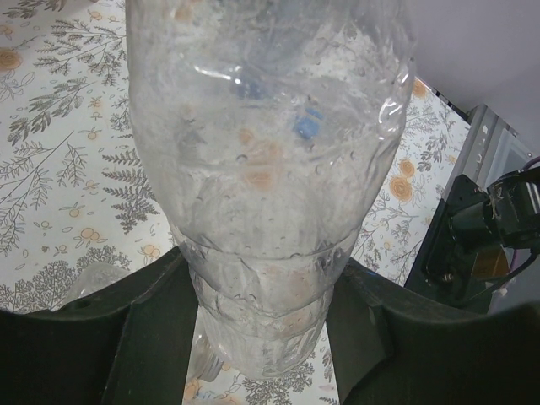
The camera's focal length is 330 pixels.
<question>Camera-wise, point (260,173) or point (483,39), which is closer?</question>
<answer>point (260,173)</answer>
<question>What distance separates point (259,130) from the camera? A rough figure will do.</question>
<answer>approximately 8cm</answer>
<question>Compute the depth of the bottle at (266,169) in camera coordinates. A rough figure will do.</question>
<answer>approximately 8cm</answer>
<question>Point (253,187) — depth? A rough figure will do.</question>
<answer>approximately 8cm</answer>
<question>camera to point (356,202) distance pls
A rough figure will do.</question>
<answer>approximately 9cm</answer>
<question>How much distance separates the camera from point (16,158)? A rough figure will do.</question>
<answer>approximately 32cm</answer>
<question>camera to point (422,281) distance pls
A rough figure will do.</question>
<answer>approximately 44cm</answer>
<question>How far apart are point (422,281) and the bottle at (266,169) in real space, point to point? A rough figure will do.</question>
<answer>approximately 43cm</answer>
